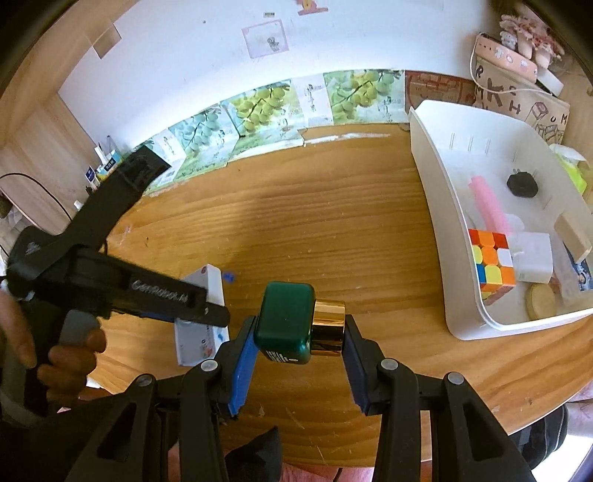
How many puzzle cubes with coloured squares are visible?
One

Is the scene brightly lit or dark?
Brightly lit

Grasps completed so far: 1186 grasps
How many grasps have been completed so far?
1186 grasps have been completed so far.

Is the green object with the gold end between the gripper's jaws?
Yes, it is between the gripper's jaws.

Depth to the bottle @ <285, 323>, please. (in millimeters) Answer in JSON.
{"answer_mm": 108}

